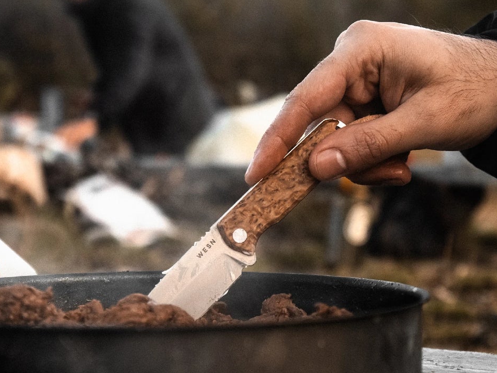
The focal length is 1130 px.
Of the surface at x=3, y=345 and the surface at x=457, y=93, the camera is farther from the surface at x=457, y=93.
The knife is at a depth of 611 mm.
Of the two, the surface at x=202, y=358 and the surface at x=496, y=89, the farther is the surface at x=496, y=89.
